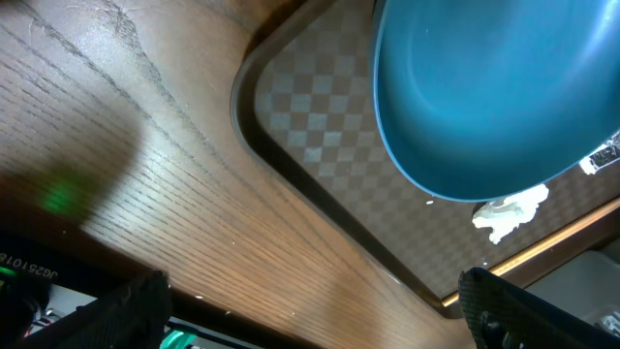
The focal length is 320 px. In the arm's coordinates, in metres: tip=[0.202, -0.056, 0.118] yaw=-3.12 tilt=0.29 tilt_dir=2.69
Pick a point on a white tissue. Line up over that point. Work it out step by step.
White tissue: pixel (507, 212)
Spot straight below the gripper: (258, 119)
Gap right in the picture ≈ 0.218 m
Gap up in the picture ≈ -0.108 m
Picture right, in the arm's axes = (cos(yaw), sin(yaw)) = (cos(-3.12), sin(-3.12)) = (-1.000, -0.022)
Picture up, in the arm's axes = (-sin(yaw), cos(yaw)) = (0.022, -1.000)
Move = gap right * picture right + gap up * picture up = 0.218 * (-1.000, -0.022) + (-0.108) * (0.022, -1.000) = (-0.220, 0.103) m
Target = tip + move = (0.202, -0.056) + (-0.220, 0.103) = (-0.018, 0.047) m
Distance to move = sqrt((-0.220)^2 + 0.103^2) = 0.243 m
Lined up before moving (within 0.02 m)? 0.243 >= 0.02, so no
